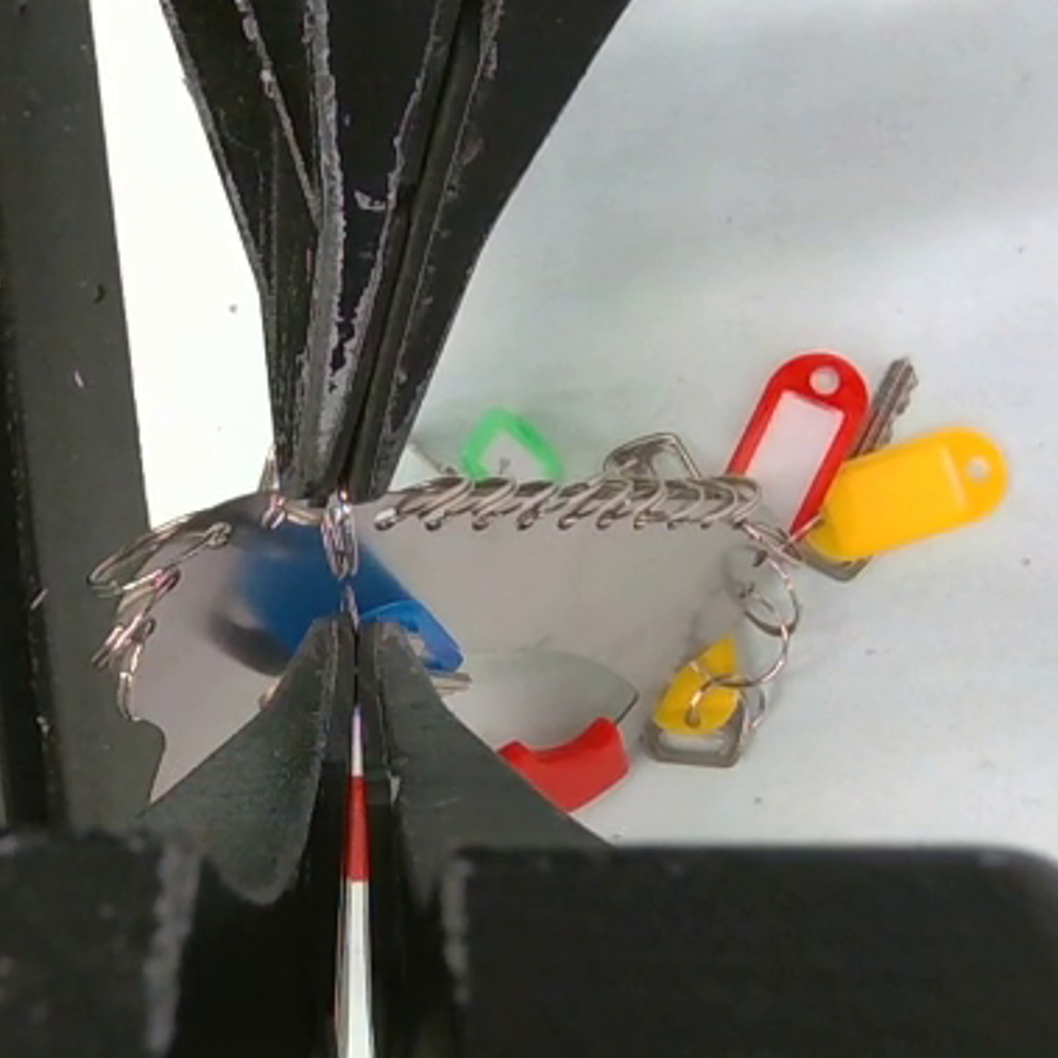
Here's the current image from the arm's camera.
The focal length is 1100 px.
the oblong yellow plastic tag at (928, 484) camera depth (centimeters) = 25
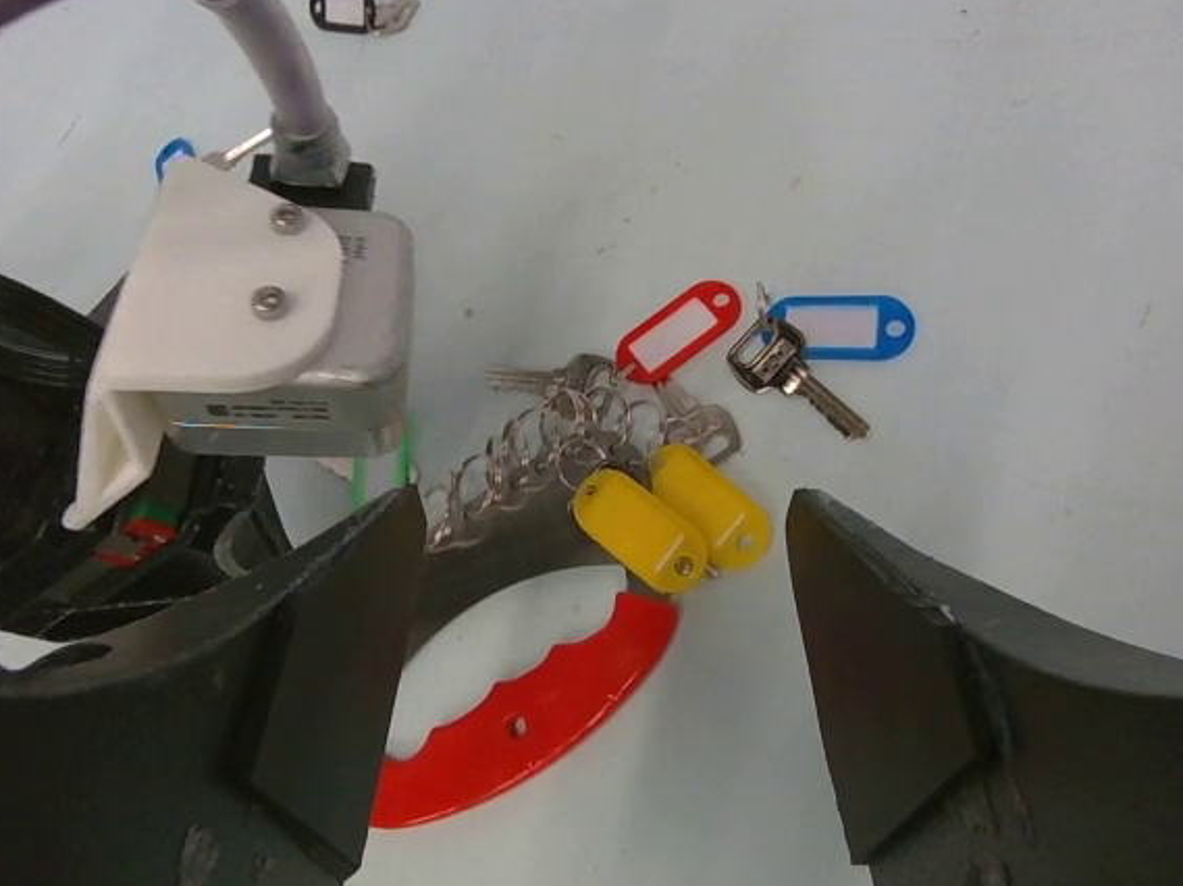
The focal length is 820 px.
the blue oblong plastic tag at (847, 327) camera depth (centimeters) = 26
